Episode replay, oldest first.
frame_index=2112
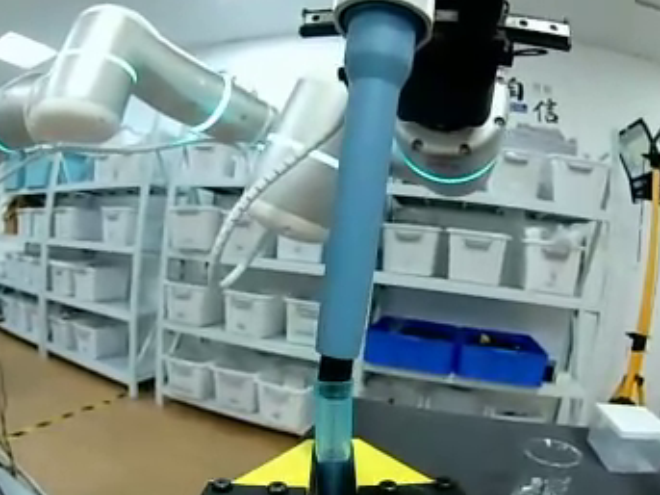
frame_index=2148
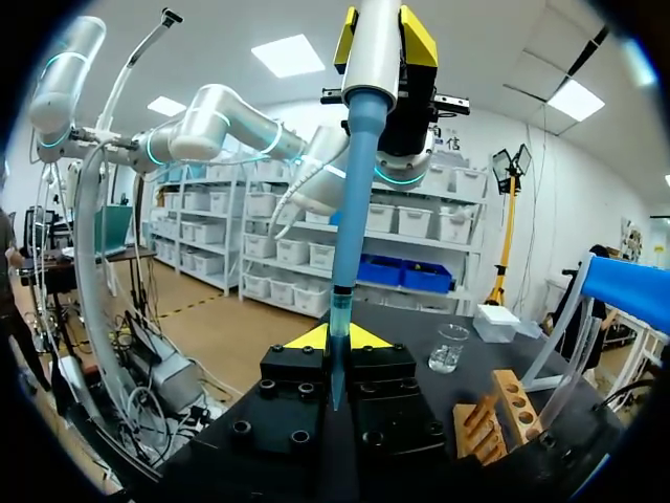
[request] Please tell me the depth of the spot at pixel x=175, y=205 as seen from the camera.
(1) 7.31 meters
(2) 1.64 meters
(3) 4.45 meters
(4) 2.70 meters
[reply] 4
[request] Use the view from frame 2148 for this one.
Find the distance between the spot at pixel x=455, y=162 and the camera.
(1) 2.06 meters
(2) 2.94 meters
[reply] 1
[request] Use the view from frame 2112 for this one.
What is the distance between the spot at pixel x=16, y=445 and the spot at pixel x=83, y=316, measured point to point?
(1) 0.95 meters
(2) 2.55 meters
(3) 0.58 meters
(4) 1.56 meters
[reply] 4
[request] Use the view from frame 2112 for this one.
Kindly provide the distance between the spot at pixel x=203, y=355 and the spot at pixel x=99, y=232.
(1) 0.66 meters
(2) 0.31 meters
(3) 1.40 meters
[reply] 3
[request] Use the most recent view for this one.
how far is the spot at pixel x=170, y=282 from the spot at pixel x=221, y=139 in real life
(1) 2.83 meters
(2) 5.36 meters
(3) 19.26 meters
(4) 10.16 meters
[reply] 1
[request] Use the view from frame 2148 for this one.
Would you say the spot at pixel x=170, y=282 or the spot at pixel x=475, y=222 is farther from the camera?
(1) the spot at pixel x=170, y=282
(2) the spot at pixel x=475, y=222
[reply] 1
